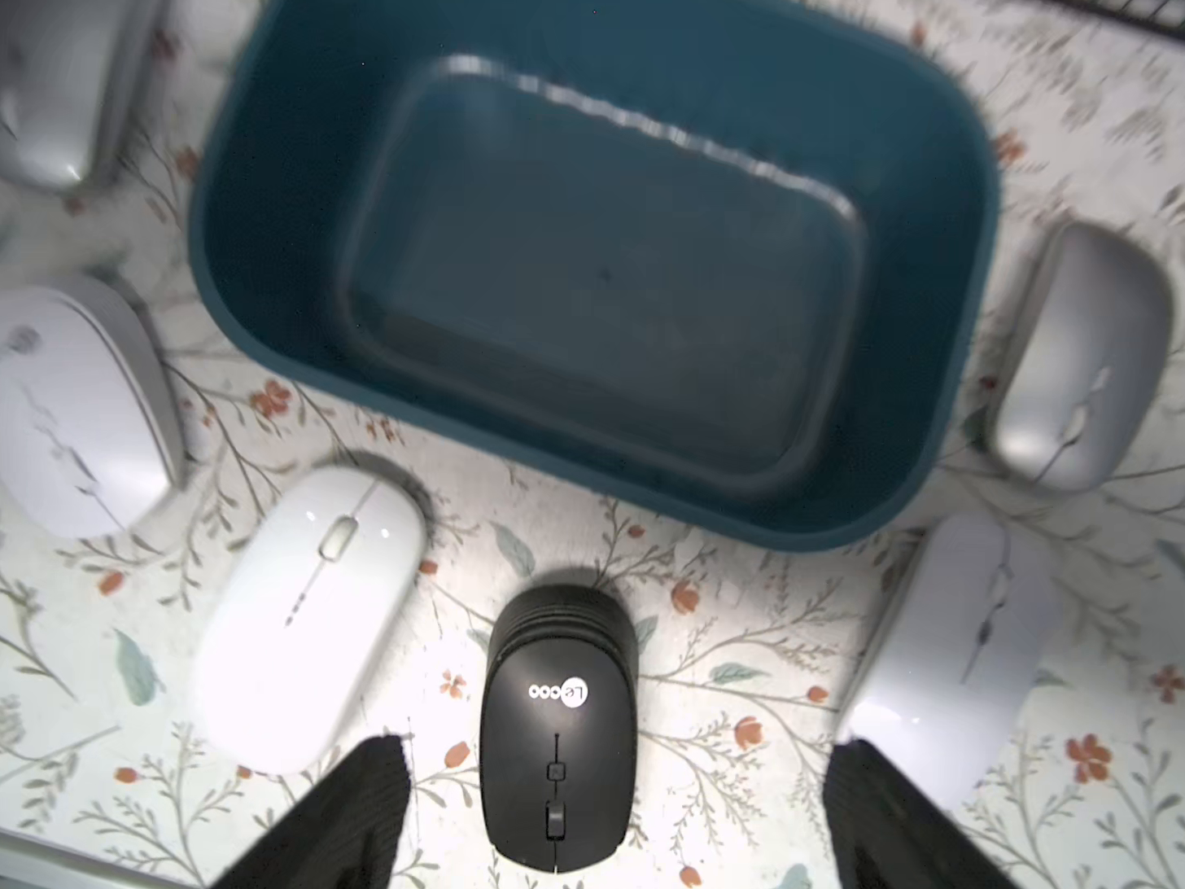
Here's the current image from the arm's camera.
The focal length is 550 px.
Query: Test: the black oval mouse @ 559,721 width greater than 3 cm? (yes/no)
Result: Yes.
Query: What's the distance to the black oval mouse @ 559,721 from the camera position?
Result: About 183 mm.
